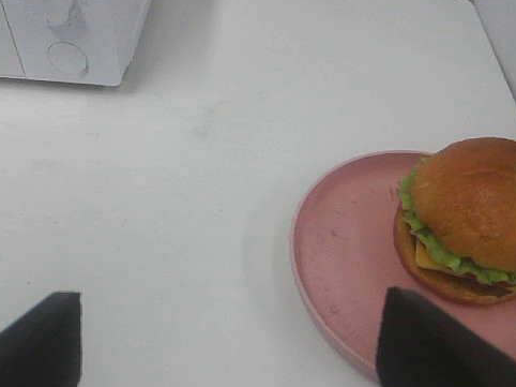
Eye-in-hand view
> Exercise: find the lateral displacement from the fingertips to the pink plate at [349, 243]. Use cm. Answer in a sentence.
The lateral offset of the pink plate at [349, 243] from the gripper fingertips is 9.7 cm to the right.
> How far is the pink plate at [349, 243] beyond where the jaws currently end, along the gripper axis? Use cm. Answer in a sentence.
In the gripper's forward direction, the gap from the tips to the pink plate at [349, 243] measures 27.2 cm.
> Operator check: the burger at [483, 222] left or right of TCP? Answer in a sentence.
To bring the tool in line with the burger at [483, 222], nudge it right.
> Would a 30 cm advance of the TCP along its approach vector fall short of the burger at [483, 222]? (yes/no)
no
